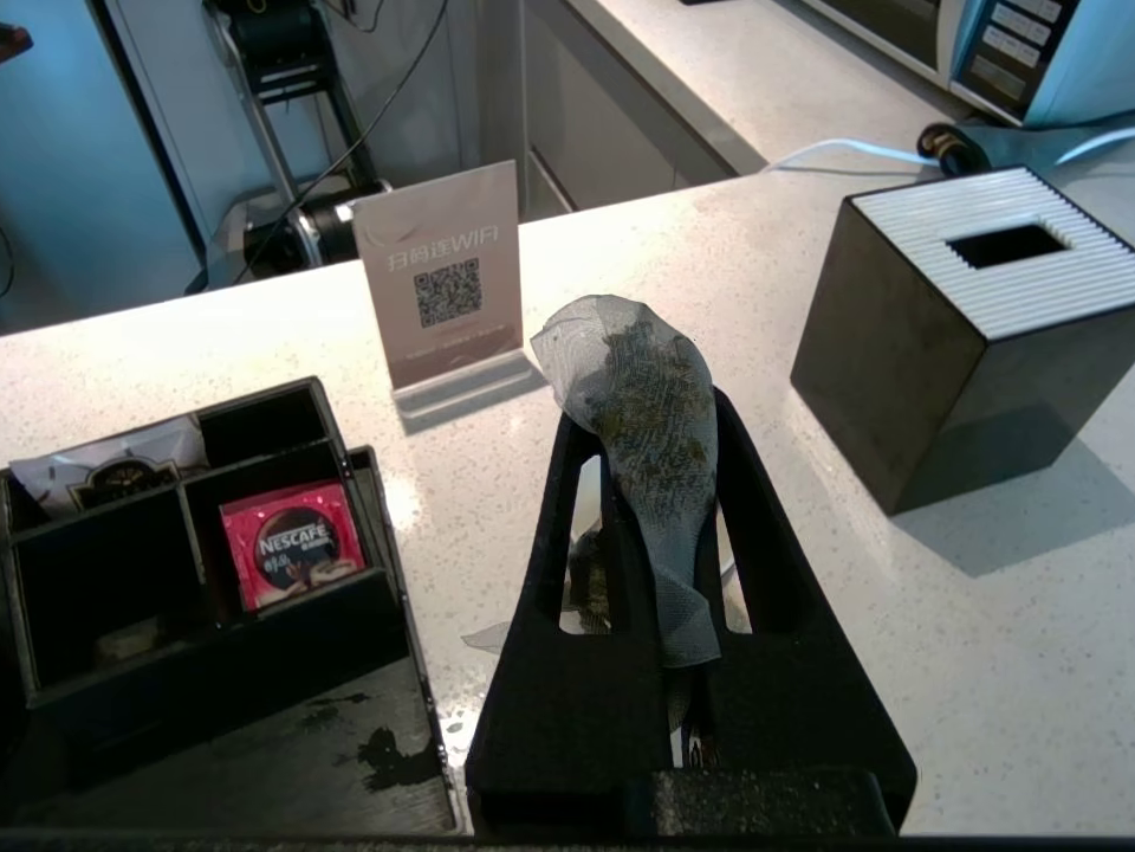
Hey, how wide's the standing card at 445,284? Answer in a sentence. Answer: The standing card at 445,284 measures 9.7 centimetres across.
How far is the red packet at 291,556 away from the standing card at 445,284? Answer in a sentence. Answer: Taking depth into account, the red packet at 291,556 and the standing card at 445,284 are 19.6 centimetres apart.
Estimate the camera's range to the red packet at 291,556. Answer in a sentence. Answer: From the viewpoint of this photo, the red packet at 291,556 is 41.4 centimetres away.
